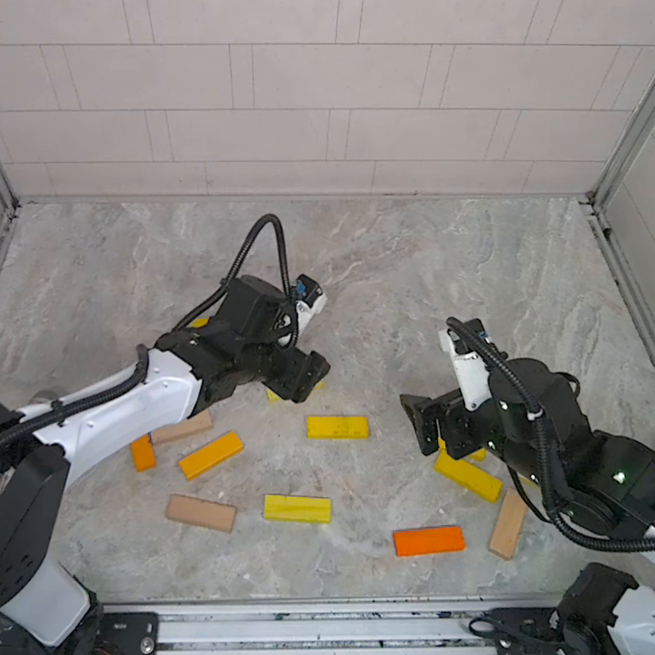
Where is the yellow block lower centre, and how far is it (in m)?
(293, 509), 0.861 m
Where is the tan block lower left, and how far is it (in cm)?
(185, 509), 85.2 cm
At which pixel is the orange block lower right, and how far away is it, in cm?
(447, 538), 83.1 cm
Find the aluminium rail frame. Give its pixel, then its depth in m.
(203, 646), 0.751 m
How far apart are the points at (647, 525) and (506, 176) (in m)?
0.832
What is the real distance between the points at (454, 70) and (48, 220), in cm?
79.3
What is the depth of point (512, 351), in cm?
101.7
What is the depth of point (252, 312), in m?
0.684
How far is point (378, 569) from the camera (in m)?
0.804
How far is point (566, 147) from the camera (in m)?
1.180
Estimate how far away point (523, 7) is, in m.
0.966
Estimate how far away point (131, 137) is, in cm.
115.5
